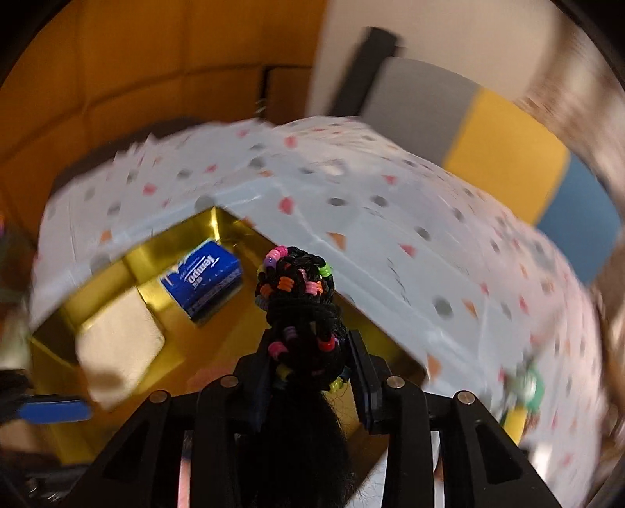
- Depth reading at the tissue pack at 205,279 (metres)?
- The tissue pack at 205,279 sits about 0.207m away.
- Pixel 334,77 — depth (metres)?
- Pixel 334,77 sits about 0.986m away.
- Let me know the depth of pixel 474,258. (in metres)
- I'd estimate 0.391m.
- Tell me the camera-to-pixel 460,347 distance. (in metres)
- It's roughly 0.242m from the lens.
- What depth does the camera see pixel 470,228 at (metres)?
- I'd estimate 0.431m.
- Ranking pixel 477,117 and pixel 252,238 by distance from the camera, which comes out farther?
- Pixel 477,117 is deeper.
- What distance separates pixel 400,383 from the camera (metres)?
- It's roughly 0.075m from the lens.
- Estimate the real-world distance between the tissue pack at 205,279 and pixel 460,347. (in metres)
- ~0.295m
